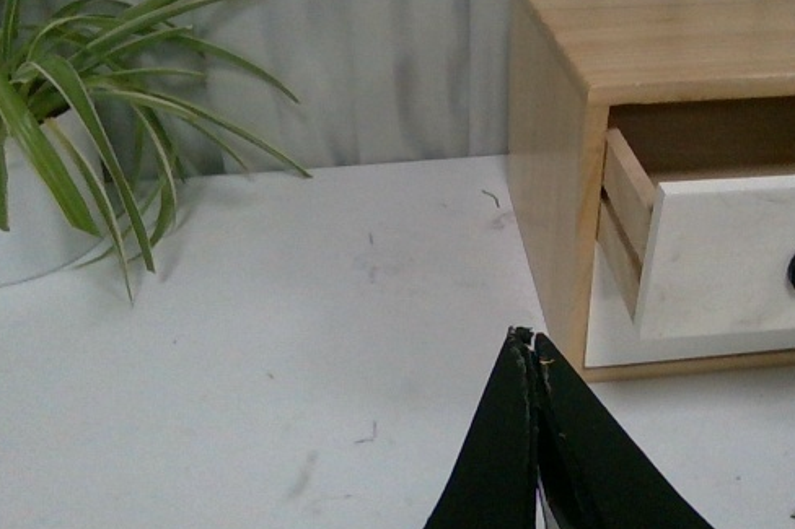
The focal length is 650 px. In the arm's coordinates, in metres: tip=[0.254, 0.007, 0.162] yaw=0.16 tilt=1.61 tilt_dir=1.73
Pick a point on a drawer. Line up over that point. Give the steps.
Drawer: pixel (717, 186)
Where the gripper would land: below the picture
Gap right in the picture ≈ 0.099 m
Gap up in the picture ≈ 0.151 m
Picture right, in the arm's axes = (cos(yaw), sin(yaw)) = (cos(0.16), sin(0.16)) = (0.987, 0.159)
Picture up, in the arm's axes = (-sin(yaw), cos(yaw)) = (-0.159, 0.987)
Move = gap right × picture right + gap up × picture up = 0.099 × (0.987, 0.159) + 0.151 × (-0.159, 0.987) = (0.074, 0.165) m
New position = tip + move = (0.254, 0.007) + (0.074, 0.165) = (0.328, 0.172) m
Length of the move = √(0.074² + 0.165²) = 0.181 m
Lined up already (within 0.02 m)? 0.181 ≥ 0.02, so no
